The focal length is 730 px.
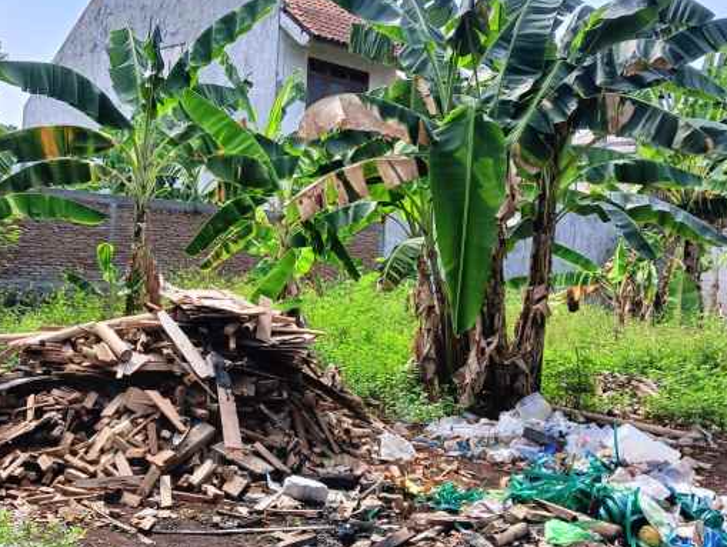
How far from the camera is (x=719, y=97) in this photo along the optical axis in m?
7.39

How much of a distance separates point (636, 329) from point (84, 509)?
8.22 m

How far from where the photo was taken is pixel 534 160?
6.95 meters

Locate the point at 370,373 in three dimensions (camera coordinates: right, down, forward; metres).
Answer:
(0.07, 1.09, 8.13)

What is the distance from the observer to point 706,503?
4.77 meters

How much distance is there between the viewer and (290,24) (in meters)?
15.0

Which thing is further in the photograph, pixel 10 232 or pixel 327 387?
pixel 10 232

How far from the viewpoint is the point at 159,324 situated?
654 cm

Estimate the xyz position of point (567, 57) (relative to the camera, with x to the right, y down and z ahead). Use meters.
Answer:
(1.87, -1.98, 6.74)

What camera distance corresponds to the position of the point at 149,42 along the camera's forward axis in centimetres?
776

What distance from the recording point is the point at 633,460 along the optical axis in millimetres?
6080

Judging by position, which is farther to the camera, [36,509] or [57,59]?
[57,59]

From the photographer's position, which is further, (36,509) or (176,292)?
(176,292)

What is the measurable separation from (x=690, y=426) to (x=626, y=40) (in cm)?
411

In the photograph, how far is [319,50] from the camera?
1573 centimetres

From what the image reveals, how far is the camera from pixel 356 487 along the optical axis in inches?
216

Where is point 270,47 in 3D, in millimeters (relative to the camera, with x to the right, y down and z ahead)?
(-2013, -4888, 15518)

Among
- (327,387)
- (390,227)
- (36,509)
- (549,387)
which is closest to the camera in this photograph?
(36,509)

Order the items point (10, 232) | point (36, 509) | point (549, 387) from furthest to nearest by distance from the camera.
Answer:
point (10, 232)
point (549, 387)
point (36, 509)

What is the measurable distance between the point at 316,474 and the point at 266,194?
373 centimetres

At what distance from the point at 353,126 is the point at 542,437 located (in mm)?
3199

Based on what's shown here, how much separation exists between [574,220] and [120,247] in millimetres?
12183

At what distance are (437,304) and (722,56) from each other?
781 cm
